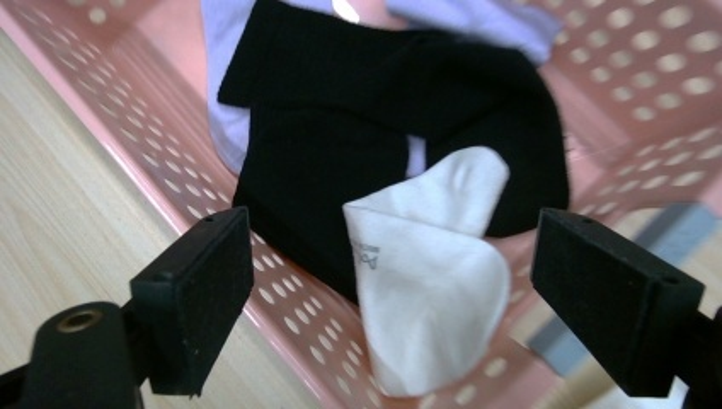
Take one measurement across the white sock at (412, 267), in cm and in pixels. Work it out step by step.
True size ~ 6.7 cm
Edges: (354, 268), (507, 266)
Size in pixels = sqrt((507 - 354)**2 + (268 - 266)**2) = 153 px
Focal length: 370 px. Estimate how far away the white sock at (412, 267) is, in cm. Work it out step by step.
Distance from the camera = focal length * true size / size in pixels = 370 * 6.7 / 153 = 16.2 cm
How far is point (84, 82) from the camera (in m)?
0.16
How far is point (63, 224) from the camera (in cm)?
22.5
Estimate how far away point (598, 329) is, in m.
0.07
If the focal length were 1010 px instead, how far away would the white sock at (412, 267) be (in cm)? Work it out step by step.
Distance from the camera = focal length * true size / size in pixels = 1010 * 6.7 / 153 = 44.2 cm
